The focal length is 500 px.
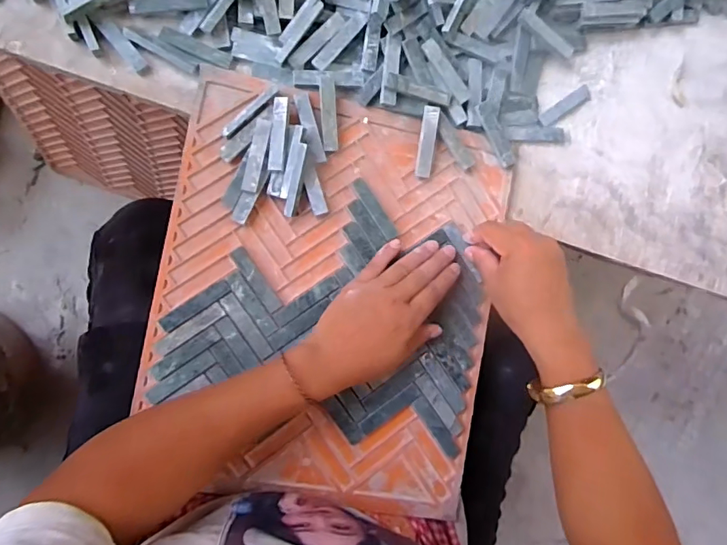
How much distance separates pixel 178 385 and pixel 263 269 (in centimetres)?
11.8

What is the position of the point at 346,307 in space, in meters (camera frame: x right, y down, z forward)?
(-0.014, 0.029, 0.409)

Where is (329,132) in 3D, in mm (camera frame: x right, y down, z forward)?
(-30, -123, 438)

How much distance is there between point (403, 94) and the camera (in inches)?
17.62

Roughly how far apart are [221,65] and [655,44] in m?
0.425

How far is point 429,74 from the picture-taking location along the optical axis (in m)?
0.453

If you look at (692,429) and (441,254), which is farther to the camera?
(692,429)

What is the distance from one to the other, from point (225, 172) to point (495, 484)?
0.406 meters

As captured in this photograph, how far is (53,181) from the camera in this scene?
75.1cm

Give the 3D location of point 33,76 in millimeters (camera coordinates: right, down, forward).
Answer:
(-364, -216, 547)

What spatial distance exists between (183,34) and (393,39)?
18.1cm

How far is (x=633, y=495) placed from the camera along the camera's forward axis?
0.374 metres

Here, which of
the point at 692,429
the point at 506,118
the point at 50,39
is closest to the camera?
the point at 50,39

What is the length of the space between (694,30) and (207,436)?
0.595 metres

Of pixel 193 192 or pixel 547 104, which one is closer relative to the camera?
pixel 193 192

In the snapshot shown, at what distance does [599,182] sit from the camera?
488mm

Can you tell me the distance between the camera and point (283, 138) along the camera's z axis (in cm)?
42.5

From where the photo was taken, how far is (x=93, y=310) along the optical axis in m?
0.466

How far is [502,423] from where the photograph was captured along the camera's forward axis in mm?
505

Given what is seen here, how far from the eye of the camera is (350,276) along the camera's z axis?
0.443m

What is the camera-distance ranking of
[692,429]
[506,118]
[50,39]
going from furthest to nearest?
1. [692,429]
2. [506,118]
3. [50,39]

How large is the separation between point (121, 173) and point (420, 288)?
54.0 centimetres

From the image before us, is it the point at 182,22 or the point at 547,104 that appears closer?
the point at 182,22
